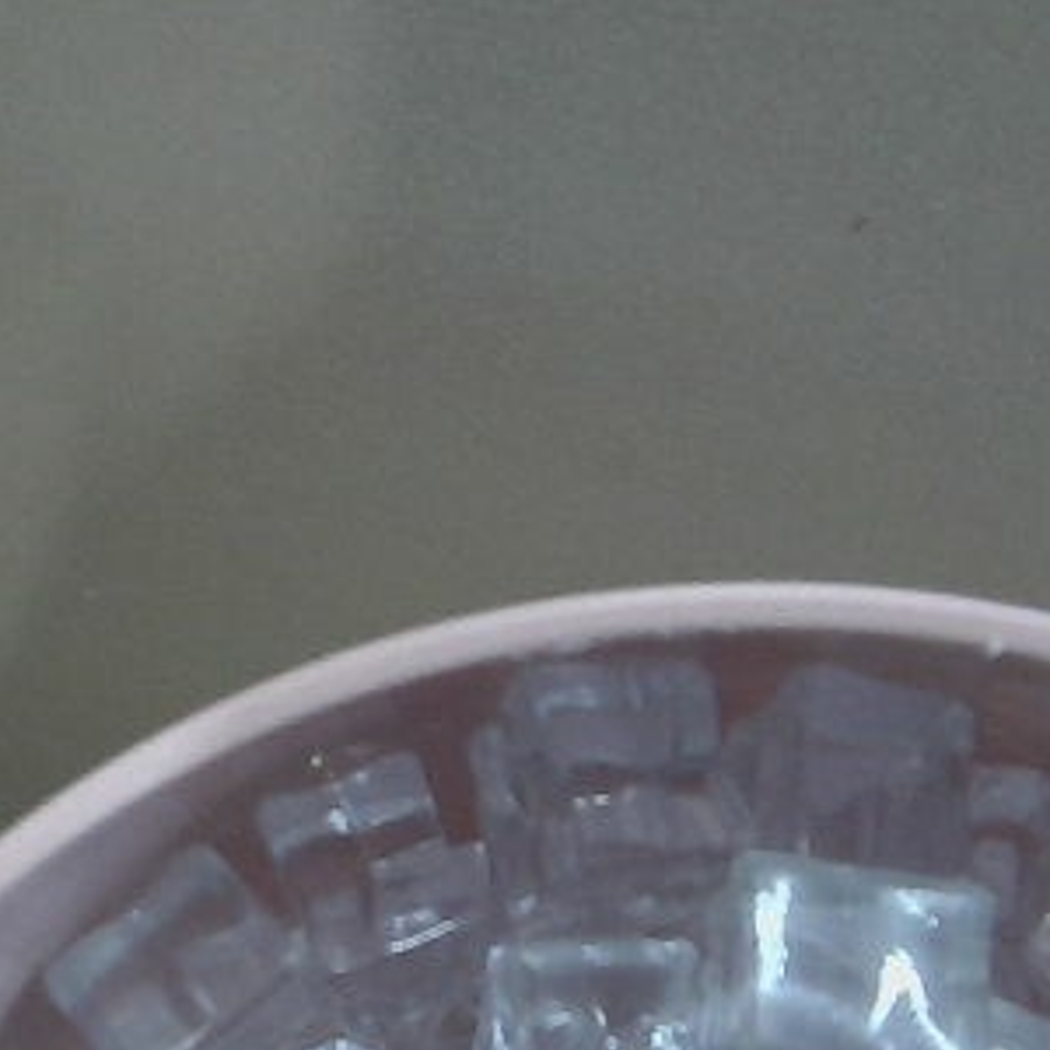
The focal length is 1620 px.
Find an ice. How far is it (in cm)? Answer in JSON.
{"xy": [848, 974], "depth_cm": 15.3}
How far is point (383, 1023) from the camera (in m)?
0.183
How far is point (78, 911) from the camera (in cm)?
17.3
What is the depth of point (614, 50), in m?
0.215
